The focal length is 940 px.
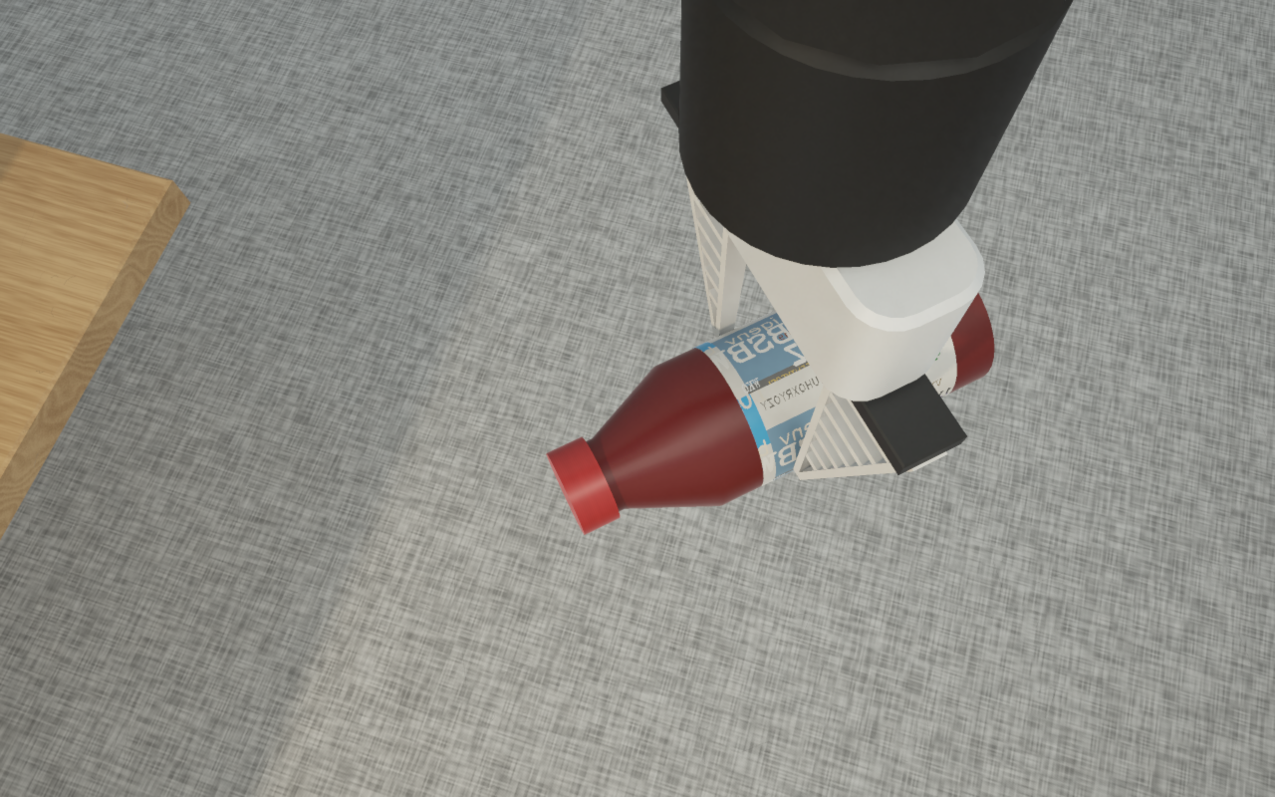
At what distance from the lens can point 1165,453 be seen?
3.832 feet

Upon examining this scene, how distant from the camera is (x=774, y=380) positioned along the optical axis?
298 mm

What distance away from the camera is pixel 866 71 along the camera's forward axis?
133 mm

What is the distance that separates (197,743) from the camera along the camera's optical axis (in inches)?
41.46

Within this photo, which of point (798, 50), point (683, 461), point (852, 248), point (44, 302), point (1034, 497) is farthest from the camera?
point (1034, 497)

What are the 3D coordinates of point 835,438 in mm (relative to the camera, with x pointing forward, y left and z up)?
(261, -55, -11)

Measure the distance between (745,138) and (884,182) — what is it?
24mm

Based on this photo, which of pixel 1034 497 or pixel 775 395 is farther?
pixel 1034 497

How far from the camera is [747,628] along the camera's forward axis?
1.095 meters

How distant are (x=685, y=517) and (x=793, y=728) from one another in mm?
268

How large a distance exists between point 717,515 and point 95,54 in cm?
115.3

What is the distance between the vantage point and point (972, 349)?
0.312 meters

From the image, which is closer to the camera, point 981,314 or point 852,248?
point 852,248

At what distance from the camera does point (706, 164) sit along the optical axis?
6.89 inches

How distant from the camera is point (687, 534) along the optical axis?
3.726ft

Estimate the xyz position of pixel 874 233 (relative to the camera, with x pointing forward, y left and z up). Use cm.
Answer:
(17.0, -4.3, 3.0)

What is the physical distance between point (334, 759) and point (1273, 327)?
1281 mm

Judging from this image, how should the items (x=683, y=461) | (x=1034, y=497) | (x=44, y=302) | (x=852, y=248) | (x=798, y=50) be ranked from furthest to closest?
1. (x=1034, y=497)
2. (x=44, y=302)
3. (x=683, y=461)
4. (x=852, y=248)
5. (x=798, y=50)

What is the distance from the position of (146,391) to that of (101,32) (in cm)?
61.3

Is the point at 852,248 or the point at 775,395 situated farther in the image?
the point at 775,395

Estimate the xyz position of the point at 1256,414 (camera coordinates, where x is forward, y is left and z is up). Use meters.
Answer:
(1.186, -0.779, -0.021)

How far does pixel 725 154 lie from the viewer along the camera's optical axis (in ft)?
0.544

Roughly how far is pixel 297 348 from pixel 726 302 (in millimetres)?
1038
